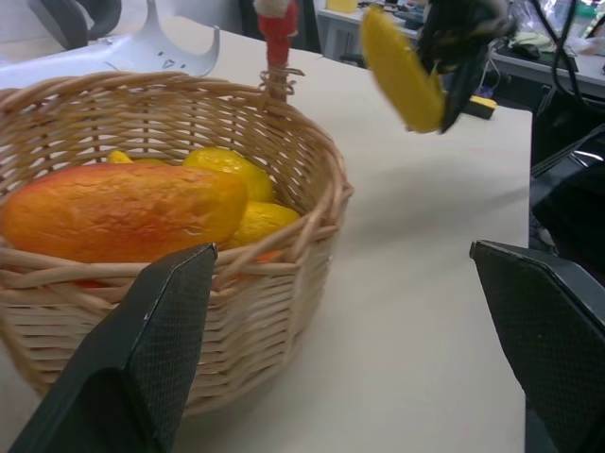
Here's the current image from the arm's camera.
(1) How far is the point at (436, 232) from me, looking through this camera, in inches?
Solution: About 13.2 in.
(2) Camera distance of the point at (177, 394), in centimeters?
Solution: It's about 7.1 cm away.
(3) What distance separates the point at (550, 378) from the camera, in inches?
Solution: Looks like 2.7 in.
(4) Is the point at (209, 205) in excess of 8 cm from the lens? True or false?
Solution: true
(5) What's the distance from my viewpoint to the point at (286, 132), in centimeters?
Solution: Depth: 25.1 cm.
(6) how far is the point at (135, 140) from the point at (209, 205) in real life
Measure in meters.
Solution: Somewhere around 0.123 m.
